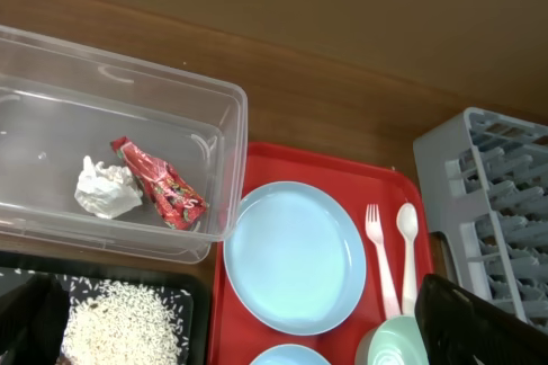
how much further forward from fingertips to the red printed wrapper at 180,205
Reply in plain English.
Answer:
The remaining forward travel before the fingers are even with the red printed wrapper is 11.7 inches.
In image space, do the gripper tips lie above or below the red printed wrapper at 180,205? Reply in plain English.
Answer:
The gripper tips appear below the red printed wrapper at 180,205 in the frame.
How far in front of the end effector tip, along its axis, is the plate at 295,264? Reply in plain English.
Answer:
Ignoring sideways offset, the plate at 295,264 is ahead of the fingertips along the gripper's pointing direction by 11.1 inches.
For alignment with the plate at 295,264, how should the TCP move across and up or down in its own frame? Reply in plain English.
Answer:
Aligning the claw with the plate at 295,264 in the gripper's frame takes 2.5 inches to the right and 9.5 inches down.
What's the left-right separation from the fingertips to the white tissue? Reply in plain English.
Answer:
The TCP must translate sideways to align with the white tissue, by 5.5 inches to the left.
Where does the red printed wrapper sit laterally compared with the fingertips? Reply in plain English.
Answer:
Measured sideways from the fingers, the position of the red printed wrapper is 2.9 inches to the left.
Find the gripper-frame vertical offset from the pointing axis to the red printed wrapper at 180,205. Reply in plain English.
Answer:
The up/down move of the end effector in its own frame that lines it up with the red printed wrapper at 180,205 is 6.5 inches down.
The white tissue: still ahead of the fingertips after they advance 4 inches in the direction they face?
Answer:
Yep.
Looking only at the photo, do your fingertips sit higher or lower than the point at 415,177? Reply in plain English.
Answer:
The fingertips are lower in the photo.
